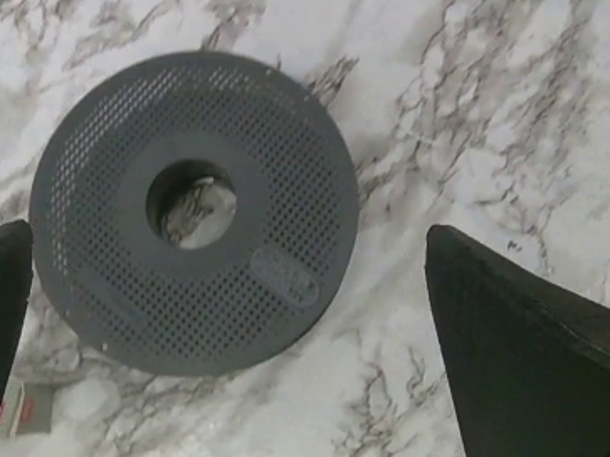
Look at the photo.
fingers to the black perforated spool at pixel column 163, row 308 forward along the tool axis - 3.8 in.
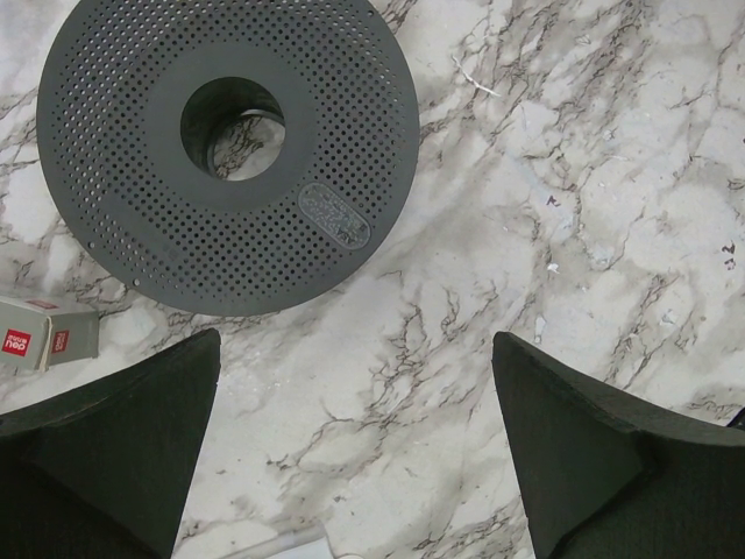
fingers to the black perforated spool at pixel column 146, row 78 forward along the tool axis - 6.0 in.
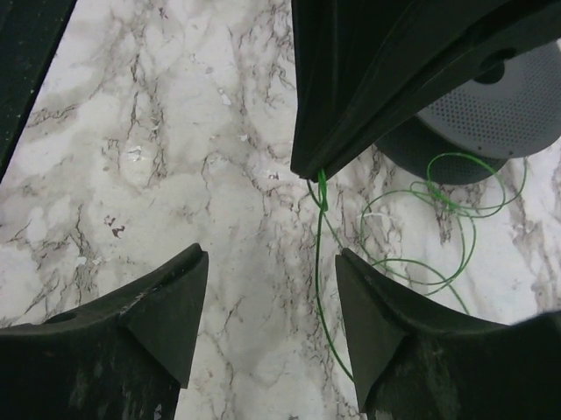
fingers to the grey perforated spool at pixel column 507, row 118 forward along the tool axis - 6.7 in.
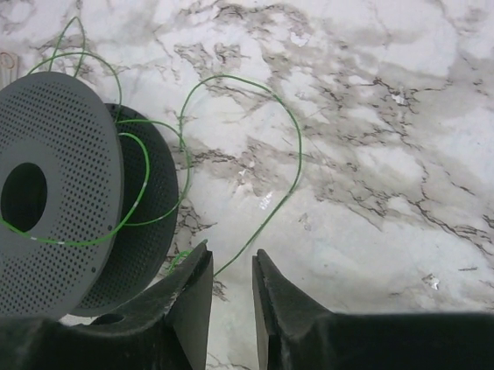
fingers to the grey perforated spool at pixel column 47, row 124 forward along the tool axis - 5.4 in.
